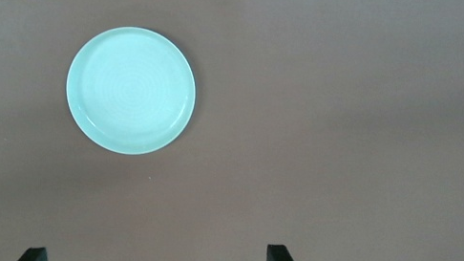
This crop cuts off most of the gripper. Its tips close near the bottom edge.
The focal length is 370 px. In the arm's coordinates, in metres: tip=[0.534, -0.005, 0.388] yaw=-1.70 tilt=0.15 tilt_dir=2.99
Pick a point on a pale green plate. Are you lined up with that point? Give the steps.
Pale green plate: at (131, 90)
Going straight down, the gripper lands at: (176, 91)
Offset right in the picture ≈ -0.066 m
Offset up in the picture ≈ 0.003 m
Picture right, in the arm's axes = (cos(yaw), sin(yaw)) = (cos(-1.70), sin(-1.70)) = (-0.129, -0.992)
Picture up, in the arm's axes = (-sin(yaw), cos(yaw)) = (0.992, -0.129)
Move = offset right · picture right + offset up · picture up = -0.066 · (-0.129, -0.992) + 0.003 · (0.992, -0.129) = (0.011, 0.065) m
New position = tip + move = (0.534, -0.005) + (0.011, 0.065) = (0.545, 0.060) m
Distance to move = √(0.011² + 0.065²) = 0.066 m
Lined up (within 0.02 m)? 0.066 ≥ 0.02, so no
